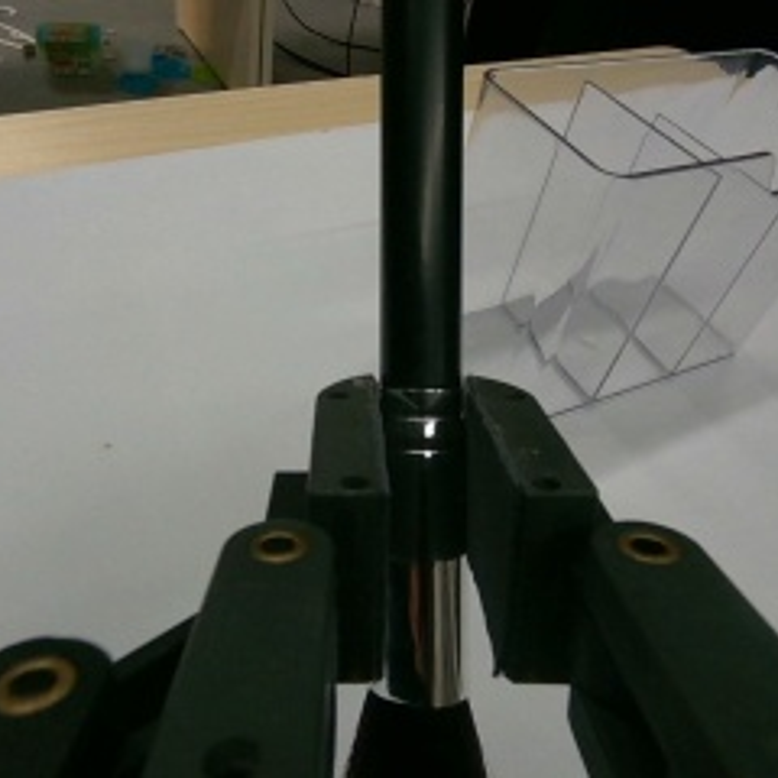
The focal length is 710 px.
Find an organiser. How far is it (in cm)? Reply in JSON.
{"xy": [656, 192], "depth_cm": 18.2}
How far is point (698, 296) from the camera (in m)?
0.237
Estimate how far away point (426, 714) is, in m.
0.091
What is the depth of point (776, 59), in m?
0.251
